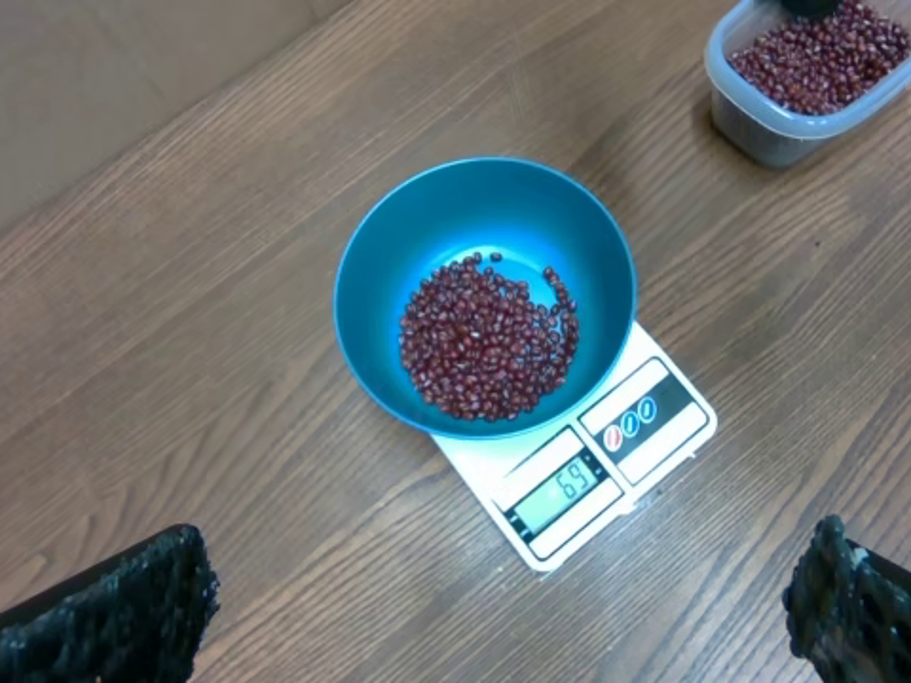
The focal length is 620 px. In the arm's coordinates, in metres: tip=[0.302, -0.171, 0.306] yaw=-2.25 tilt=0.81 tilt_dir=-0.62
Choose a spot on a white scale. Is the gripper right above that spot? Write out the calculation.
White scale: at (558, 477)
Going straight down, the gripper lands at: (539, 568)
Offset right in the picture: about 0.013 m
Offset up in the picture: about 0.054 m
Picture right, in the arm's axes = (cos(yaw), sin(yaw)) = (cos(-2.25), sin(-2.25)) = (-0.628, -0.778)
Picture up, in the arm's axes = (-sin(yaw), cos(yaw)) = (0.778, -0.628)
Move = offset right * picture right + offset up * picture up = 0.013 * (-0.628, -0.778) + 0.054 * (0.778, -0.628) = (0.034, -0.044) m
New position = tip + move = (0.302, -0.171) + (0.034, -0.044) = (0.336, -0.215) m
Distance to move = sqrt(0.034^2 + (-0.044)^2) = 0.056 m
Lined up (within 0.02 m)? 0.056 >= 0.02, so no
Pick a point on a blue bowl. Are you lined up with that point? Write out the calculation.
Blue bowl: at (486, 205)
Going straight down, the gripper lands at: (539, 568)
Offset right in the picture: about -0.032 m
Offset up in the picture: about 0.217 m
Picture right, in the arm's axes = (cos(yaw), sin(yaw)) = (cos(-2.25), sin(-2.25)) = (-0.628, -0.778)
Picture up, in the arm's axes = (-sin(yaw), cos(yaw)) = (0.778, -0.628)
Move = offset right * picture right + offset up * picture up = -0.032 * (-0.628, -0.778) + 0.217 * (0.778, -0.628) = (0.189, -0.111) m
New position = tip + move = (0.302, -0.171) + (0.189, -0.111) = (0.491, -0.282) m
Distance to move = sqrt(0.189^2 + (-0.111)^2) = 0.219 m
Lined up (within 0.02 m)? 0.219 >= 0.02, so no
